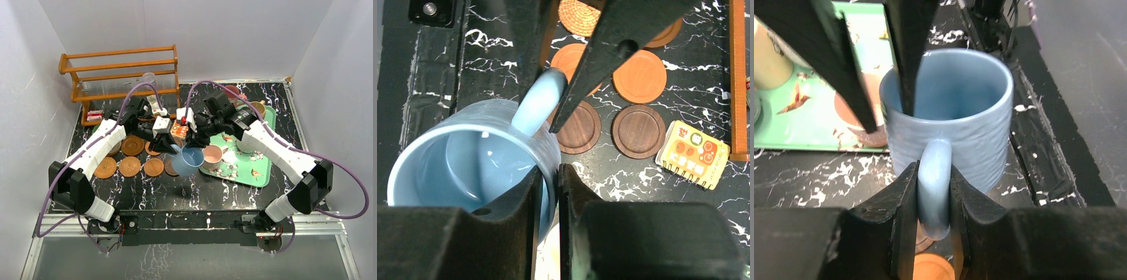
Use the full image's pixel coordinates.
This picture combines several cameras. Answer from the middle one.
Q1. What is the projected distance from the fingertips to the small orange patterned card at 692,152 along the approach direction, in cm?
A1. 14 centimetres ahead.

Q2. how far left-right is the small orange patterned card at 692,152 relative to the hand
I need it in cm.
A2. That's 22 centimetres right.

